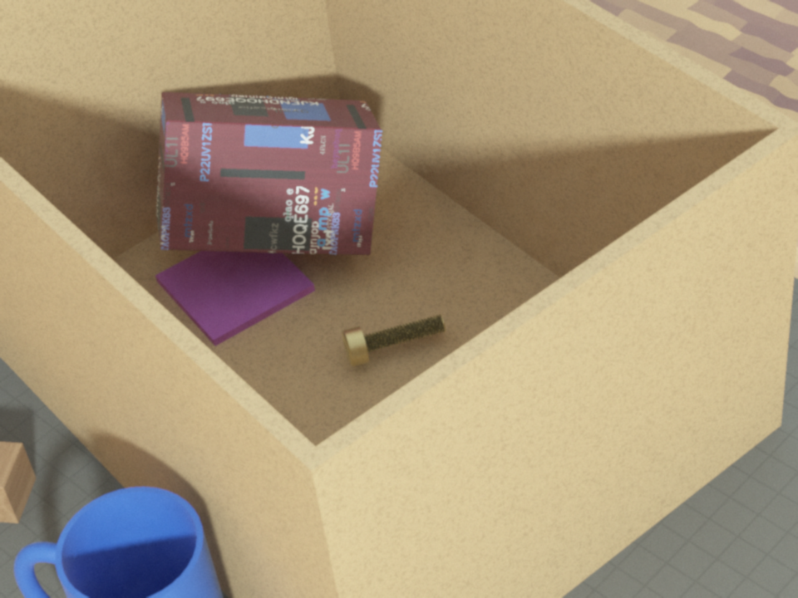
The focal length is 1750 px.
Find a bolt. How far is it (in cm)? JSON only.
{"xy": [387, 337], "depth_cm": 104.3}
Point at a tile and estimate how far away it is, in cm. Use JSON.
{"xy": [233, 289], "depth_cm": 109.7}
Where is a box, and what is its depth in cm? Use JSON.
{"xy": [266, 174], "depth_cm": 105.0}
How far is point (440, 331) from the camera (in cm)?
105.2
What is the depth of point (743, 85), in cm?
219.9
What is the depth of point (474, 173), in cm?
110.1
